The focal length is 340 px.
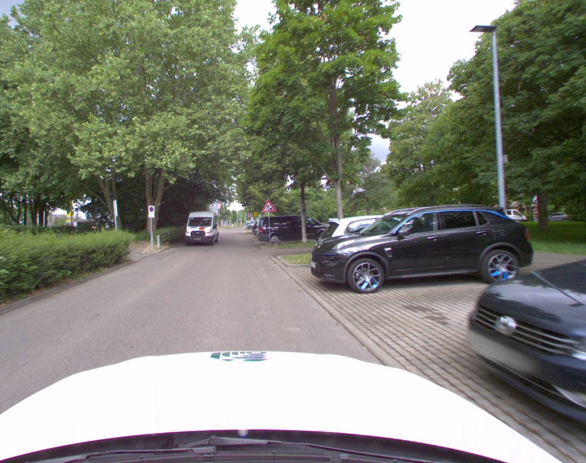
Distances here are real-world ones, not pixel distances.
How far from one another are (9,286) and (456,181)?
33.6m

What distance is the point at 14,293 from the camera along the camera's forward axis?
5.93 m

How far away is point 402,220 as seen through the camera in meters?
7.69

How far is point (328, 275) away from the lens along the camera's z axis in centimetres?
746

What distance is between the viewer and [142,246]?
21303 mm

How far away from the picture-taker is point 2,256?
17.5 feet

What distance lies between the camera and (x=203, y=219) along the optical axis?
2427 cm

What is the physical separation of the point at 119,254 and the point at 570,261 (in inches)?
459

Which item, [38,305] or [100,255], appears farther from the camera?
[100,255]

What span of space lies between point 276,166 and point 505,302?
1491 cm

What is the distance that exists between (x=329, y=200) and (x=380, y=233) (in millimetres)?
63589

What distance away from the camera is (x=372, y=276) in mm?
7304

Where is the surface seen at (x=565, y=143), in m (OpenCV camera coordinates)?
(9.19, -3.02, 13.59)

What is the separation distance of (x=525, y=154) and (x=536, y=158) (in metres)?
1.69

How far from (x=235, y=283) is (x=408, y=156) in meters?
35.7

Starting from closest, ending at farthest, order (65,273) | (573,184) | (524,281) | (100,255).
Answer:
(524,281), (65,273), (100,255), (573,184)

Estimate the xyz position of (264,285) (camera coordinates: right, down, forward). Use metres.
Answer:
(-0.76, 1.29, 8.37)

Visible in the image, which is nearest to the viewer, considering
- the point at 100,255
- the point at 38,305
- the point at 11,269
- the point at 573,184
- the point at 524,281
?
the point at 524,281

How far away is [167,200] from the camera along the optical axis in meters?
29.2

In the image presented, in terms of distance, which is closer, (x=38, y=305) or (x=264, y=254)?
(x=38, y=305)

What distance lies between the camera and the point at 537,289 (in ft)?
10.6

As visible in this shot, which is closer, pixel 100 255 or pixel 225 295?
pixel 225 295

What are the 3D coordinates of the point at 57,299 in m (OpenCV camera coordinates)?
(-4.94, 1.42, 6.45)
